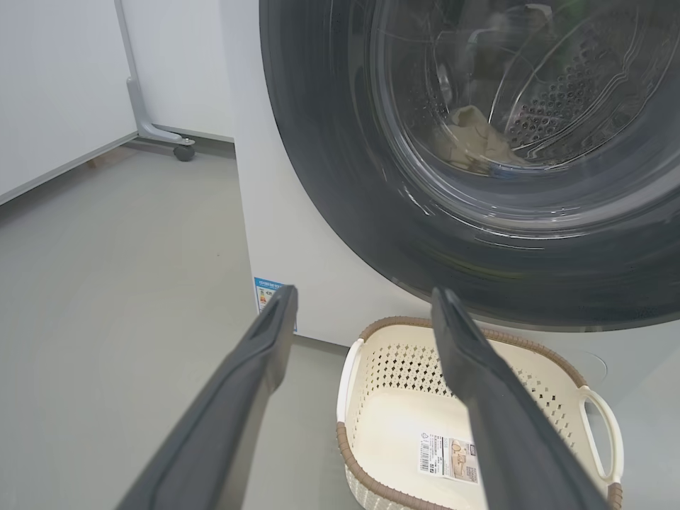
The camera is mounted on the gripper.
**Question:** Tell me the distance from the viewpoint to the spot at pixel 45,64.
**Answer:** 82.4 cm

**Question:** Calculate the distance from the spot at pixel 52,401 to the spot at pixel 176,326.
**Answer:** 19.5 cm

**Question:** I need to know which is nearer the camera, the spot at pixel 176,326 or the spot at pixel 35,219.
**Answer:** the spot at pixel 176,326

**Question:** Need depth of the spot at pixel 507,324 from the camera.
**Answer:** 40.2 cm

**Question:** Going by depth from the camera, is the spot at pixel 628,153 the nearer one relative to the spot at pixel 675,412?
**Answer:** yes

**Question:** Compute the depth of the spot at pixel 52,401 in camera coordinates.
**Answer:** 52.2 cm

